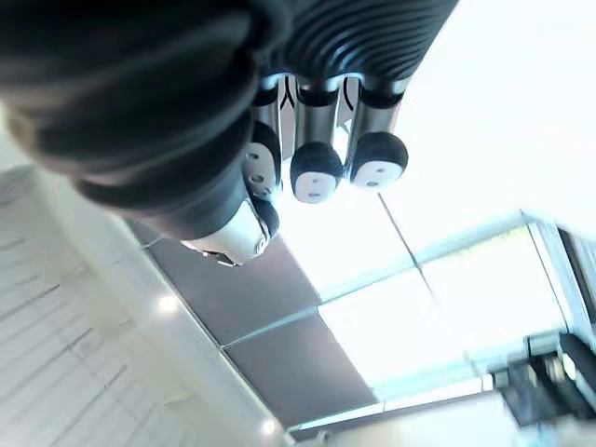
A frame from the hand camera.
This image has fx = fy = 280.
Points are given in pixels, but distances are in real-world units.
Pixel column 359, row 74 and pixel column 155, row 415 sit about 2.7 meters from each other.
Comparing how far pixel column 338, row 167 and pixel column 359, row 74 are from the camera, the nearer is pixel column 359, row 74.
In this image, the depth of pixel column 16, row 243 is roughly 1.9 meters.
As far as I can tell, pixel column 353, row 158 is 0.1 meters from the camera.
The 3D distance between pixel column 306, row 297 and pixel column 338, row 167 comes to 2.4 meters.
